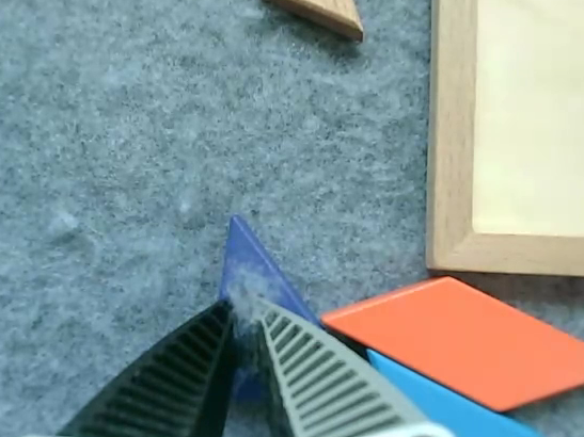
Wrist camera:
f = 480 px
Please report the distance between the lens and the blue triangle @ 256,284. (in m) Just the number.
0.122

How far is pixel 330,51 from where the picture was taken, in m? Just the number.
0.136

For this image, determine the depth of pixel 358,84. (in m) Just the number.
0.135

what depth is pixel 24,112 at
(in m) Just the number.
0.138

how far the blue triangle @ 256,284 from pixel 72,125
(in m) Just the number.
0.071

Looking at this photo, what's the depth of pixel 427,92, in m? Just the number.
0.134

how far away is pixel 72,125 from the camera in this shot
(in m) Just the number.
0.137

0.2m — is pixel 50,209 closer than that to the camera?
Yes.

